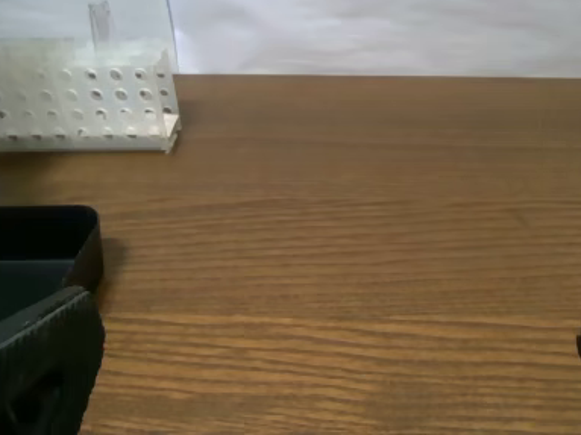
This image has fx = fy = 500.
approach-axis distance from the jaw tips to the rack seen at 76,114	34.6 cm
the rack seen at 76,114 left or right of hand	Left
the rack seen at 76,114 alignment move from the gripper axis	24.8 cm left / 9.9 cm down
